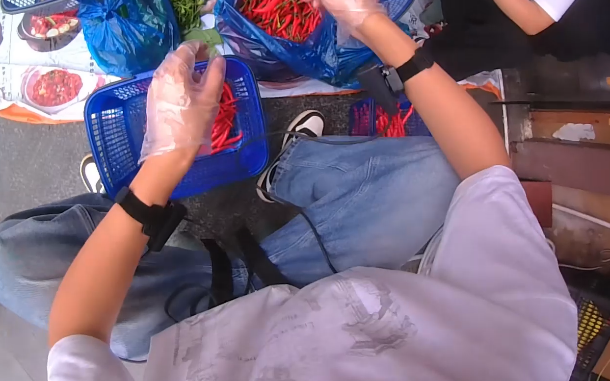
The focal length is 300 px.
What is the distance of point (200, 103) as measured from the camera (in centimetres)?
32.0

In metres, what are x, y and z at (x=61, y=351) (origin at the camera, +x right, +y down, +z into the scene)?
(-0.226, 0.169, 0.190)

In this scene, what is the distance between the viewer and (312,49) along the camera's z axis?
0.68 m

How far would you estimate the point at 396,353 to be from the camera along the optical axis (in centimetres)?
22.3

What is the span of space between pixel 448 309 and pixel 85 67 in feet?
2.77

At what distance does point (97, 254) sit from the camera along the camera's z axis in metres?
0.25

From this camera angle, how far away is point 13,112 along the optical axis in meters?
0.47

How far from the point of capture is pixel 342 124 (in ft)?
2.91

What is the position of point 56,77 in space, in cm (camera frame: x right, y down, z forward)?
(-62.1, -26.7, 52.8)

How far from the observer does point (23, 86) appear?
486 millimetres

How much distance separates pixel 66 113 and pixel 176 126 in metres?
0.52

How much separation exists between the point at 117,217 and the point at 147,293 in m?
0.14

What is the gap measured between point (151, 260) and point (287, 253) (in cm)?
21.3

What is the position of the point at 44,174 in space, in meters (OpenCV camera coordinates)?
(-0.666, -0.017, 0.563)

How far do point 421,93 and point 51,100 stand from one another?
32.01 inches

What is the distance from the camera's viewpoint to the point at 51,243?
27.1 centimetres

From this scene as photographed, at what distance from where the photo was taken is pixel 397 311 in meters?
0.27

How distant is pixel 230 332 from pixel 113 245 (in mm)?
149
